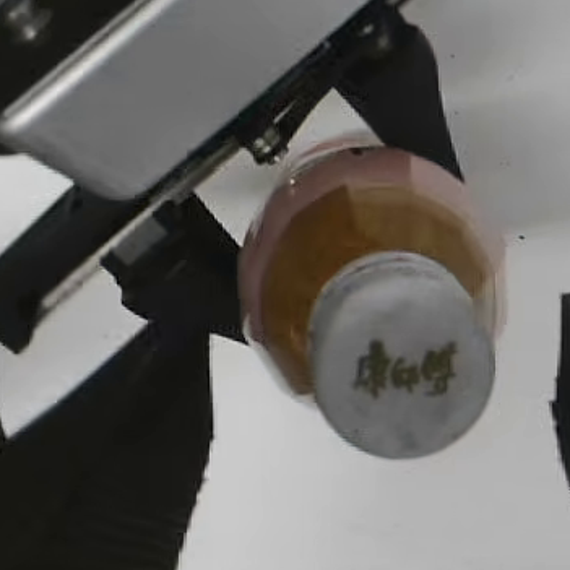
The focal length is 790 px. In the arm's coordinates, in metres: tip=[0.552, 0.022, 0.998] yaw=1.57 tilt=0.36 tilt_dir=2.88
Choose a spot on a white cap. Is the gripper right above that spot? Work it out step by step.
White cap: pixel (403, 356)
Going straight down, the gripper lands at: (390, 358)
Gap right in the image: about -0.001 m
Gap up in the image: about 0.006 m
Image right, in the arm's axes = (cos(yaw), sin(yaw)) = (cos(1.57), sin(1.57)) = (0.001, 1.000)
Image up, in the arm's axes = (-sin(yaw), cos(yaw)) = (-1.000, 0.001)
Move = gap right * image right + gap up * image up = -0.001 * (0.001, 1.000) + 0.006 * (-1.000, 0.001) = (-0.006, -0.001) m
Goal = tip + move = (0.552, 0.022) + (-0.006, -0.001) = (0.546, 0.021) m
Length of the move = sqrt((-0.006)^2 + (-0.001)^2) = 0.006 m
Lined up (within 0.02 m)? 0.006 < 0.02, so yes
